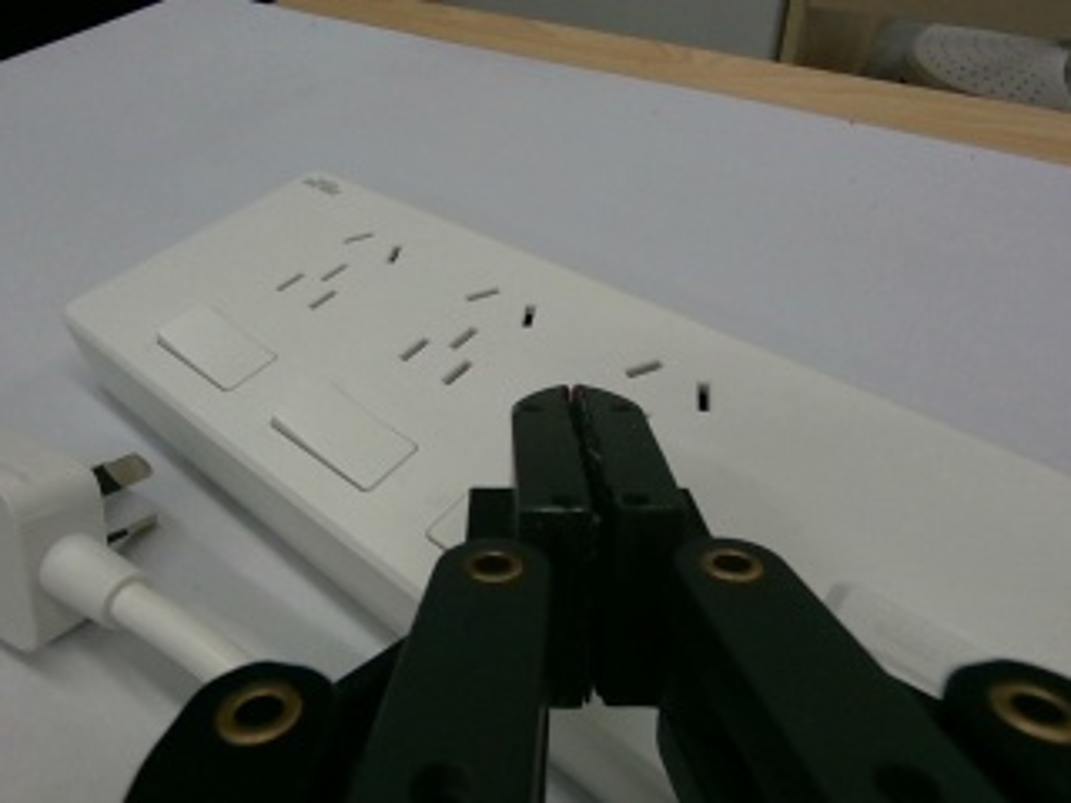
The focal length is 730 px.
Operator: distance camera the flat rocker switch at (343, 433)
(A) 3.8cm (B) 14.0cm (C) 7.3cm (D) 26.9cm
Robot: B
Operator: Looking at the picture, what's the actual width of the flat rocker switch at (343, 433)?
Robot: 1.3cm
